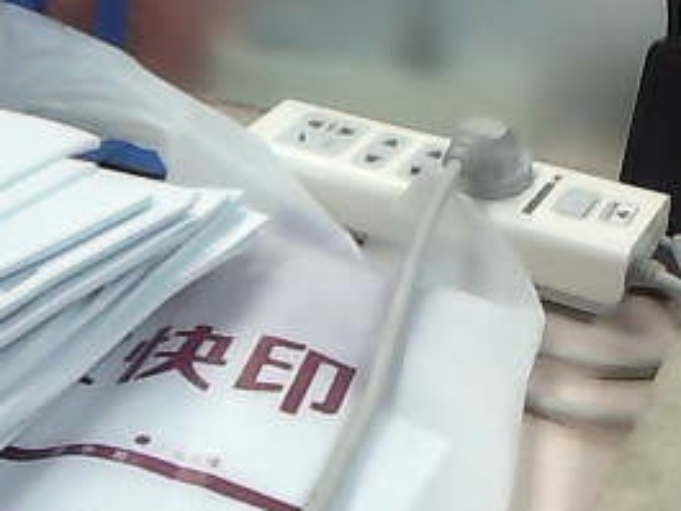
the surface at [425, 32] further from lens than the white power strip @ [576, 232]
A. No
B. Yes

B

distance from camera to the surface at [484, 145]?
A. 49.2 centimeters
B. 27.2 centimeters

A

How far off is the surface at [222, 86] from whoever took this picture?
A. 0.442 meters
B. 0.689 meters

B

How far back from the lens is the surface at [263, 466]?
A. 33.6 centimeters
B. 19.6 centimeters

A

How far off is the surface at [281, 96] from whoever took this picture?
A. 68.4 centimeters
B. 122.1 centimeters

A

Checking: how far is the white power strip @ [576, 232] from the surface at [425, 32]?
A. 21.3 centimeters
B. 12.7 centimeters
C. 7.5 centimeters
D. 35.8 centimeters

A

